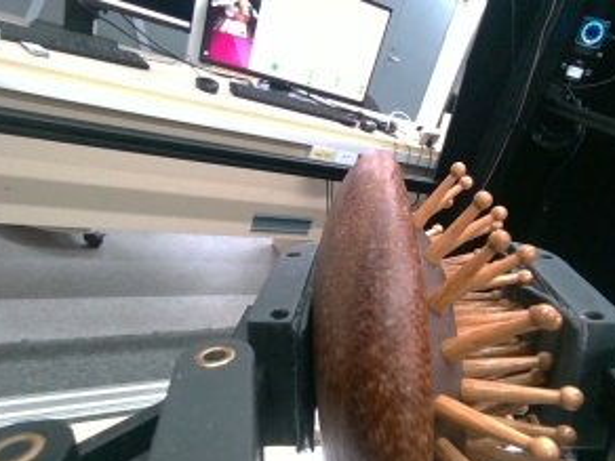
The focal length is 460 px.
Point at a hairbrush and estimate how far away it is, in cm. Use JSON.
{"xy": [378, 348], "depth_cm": 7.0}
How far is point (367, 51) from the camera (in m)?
1.705
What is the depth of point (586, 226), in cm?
135.1
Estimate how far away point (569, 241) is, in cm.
140.3
